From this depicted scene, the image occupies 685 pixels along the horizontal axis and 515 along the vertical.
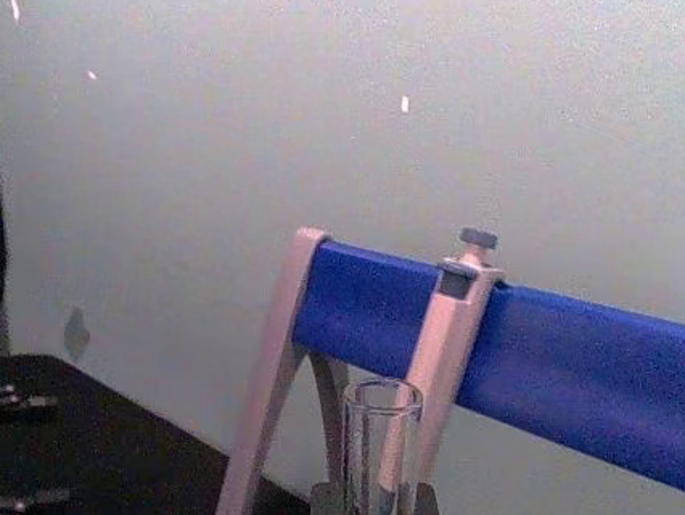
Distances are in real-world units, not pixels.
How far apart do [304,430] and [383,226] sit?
215 millimetres

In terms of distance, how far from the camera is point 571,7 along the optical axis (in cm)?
40.0

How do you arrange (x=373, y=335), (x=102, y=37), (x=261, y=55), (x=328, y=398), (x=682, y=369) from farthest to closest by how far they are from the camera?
(x=102, y=37)
(x=261, y=55)
(x=328, y=398)
(x=373, y=335)
(x=682, y=369)

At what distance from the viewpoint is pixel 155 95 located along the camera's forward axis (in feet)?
2.214

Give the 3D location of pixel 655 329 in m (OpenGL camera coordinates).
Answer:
(0.140, -0.032, -0.280)

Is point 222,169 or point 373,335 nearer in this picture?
point 373,335

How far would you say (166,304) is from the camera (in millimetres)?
705

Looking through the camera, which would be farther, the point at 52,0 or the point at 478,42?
the point at 52,0

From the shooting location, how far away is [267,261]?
1.953 feet

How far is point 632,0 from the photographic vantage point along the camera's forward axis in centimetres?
37.8

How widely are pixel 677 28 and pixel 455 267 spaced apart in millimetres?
201

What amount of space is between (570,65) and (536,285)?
142 millimetres

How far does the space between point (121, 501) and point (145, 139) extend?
37.4cm

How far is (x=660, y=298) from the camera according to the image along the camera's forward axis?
38.1 cm

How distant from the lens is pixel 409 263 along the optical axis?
0.370 meters

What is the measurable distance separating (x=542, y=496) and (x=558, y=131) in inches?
9.91

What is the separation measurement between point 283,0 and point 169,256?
29.3cm

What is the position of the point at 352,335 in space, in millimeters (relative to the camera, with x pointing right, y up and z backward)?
(6, -47, -379)

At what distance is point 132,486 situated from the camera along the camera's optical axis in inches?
22.66

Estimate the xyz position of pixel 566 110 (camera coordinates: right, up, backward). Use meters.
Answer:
(0.142, 0.093, -0.407)

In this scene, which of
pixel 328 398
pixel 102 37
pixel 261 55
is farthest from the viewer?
pixel 102 37

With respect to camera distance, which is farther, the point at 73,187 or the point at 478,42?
the point at 73,187

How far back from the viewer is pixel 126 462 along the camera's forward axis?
2.021 feet
